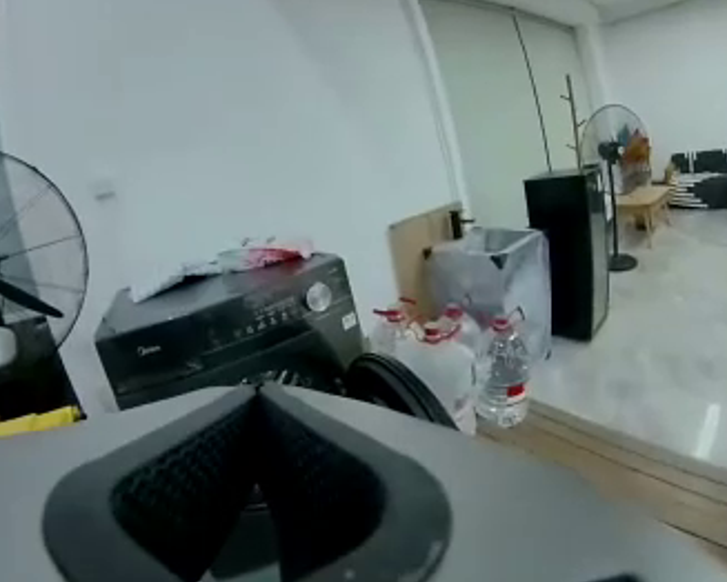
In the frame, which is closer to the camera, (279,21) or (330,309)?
(330,309)

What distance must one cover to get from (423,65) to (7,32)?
2222mm

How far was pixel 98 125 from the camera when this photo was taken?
905mm

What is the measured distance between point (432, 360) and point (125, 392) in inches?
39.17

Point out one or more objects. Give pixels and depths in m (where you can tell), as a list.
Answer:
- washing machine (225,316): 0.651 m
- door (403,385)

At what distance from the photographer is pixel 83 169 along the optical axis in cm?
91.2

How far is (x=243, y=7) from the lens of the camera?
1141 mm

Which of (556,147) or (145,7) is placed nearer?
(145,7)

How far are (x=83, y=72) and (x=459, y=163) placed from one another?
211.4 centimetres

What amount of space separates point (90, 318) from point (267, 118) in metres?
1.154

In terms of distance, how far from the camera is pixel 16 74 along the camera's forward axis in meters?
0.641

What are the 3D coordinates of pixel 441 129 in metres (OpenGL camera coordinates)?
(0.523, 0.967, -1.989)

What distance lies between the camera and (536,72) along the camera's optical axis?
3.012m

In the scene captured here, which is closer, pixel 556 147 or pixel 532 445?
pixel 532 445

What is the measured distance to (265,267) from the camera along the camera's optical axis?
848 millimetres

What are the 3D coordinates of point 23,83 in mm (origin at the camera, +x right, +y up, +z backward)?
(-1235, 751, -670)

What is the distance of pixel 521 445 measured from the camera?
139.5 cm

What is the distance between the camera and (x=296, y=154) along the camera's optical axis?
1440mm
